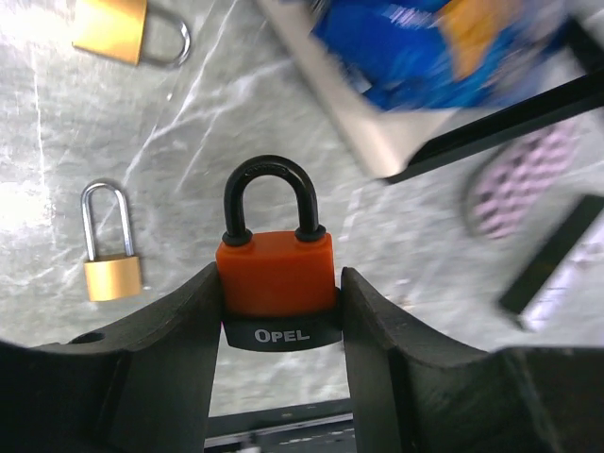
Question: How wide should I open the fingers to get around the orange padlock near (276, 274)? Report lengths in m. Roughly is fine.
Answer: 0.04m

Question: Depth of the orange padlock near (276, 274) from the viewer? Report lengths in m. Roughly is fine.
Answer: 0.13m

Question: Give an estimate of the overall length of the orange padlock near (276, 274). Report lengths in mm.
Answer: 71mm

